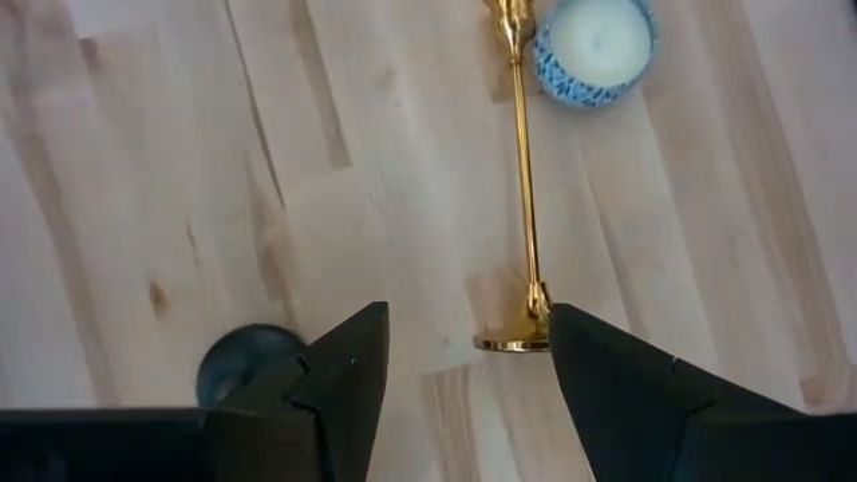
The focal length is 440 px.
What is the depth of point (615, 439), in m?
0.078
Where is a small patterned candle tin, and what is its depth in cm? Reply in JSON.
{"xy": [579, 94], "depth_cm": 22.8}
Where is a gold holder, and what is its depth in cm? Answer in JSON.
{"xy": [522, 336], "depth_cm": 24.4}
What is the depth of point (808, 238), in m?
0.260
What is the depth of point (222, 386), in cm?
23.1
